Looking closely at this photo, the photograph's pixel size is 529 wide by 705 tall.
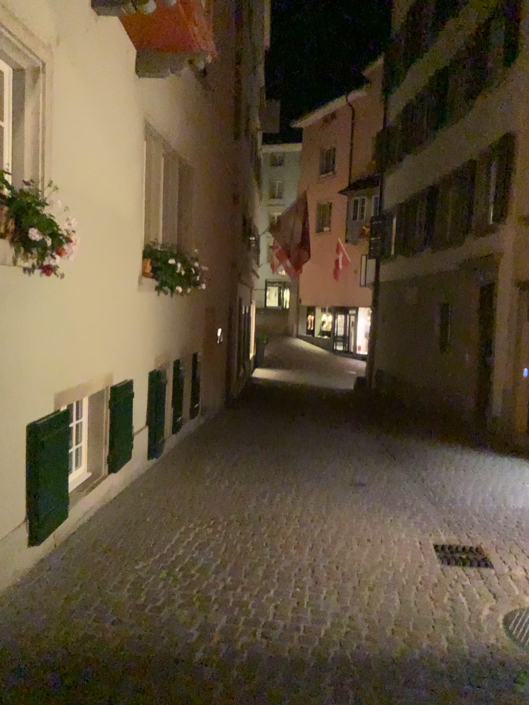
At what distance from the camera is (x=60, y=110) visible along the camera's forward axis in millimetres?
4020

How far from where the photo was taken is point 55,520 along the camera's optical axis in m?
4.23

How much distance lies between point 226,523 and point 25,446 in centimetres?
193

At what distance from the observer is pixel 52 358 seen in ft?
13.6

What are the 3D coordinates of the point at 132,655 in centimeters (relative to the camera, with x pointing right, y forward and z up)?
(-65, 293, -154)

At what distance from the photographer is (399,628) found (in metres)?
3.38

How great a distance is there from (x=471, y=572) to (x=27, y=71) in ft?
15.1

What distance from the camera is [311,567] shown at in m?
4.17

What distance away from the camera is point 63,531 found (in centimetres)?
445

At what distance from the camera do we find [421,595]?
3.85 meters

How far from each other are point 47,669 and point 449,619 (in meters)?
2.27

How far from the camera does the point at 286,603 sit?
11.8ft

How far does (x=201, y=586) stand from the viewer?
374cm

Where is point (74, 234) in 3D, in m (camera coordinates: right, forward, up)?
(-1.44, 4.49, 0.84)

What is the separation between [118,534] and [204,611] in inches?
54.3

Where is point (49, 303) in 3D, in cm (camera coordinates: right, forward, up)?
(-146, 404, 29)
